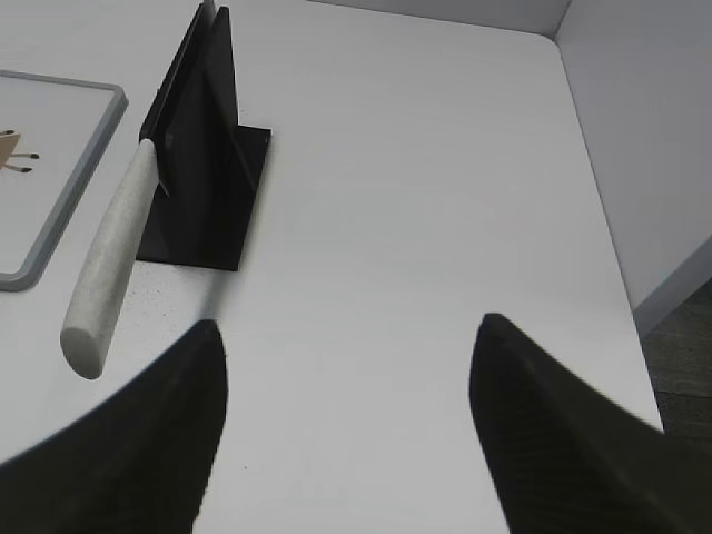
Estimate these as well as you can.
From the fingertips, the nearer of the handle and the stand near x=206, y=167 is the handle.
